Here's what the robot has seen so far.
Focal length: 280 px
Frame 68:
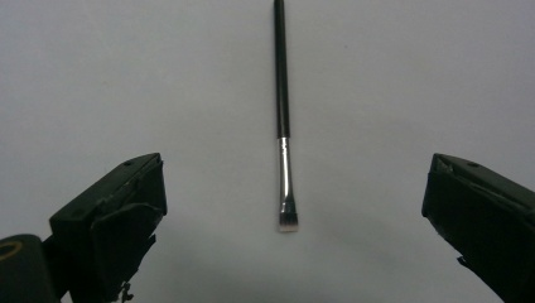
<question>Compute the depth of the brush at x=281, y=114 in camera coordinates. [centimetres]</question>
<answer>approx. 16.1 cm</answer>
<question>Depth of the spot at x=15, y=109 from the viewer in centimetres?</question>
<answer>approx. 17.8 cm</answer>
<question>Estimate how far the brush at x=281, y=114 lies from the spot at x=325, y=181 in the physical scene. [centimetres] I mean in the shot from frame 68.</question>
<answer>approx. 4.6 cm</answer>
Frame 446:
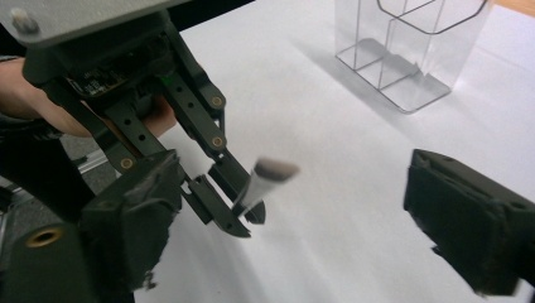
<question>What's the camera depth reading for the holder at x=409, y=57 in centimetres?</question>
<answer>approx. 22.8 cm</answer>
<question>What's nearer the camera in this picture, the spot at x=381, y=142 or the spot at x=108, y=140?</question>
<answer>the spot at x=108, y=140</answer>
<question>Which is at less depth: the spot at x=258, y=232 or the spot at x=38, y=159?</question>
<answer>the spot at x=258, y=232</answer>
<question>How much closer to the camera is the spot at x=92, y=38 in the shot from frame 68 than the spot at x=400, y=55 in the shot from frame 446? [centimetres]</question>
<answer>4.8 cm</answer>
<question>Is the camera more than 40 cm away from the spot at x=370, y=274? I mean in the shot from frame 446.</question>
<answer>nope</answer>
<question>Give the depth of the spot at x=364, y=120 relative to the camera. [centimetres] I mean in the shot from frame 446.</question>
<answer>approx. 27.6 cm</answer>
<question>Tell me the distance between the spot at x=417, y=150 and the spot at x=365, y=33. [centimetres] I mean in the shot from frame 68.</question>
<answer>approx. 8.1 cm</answer>
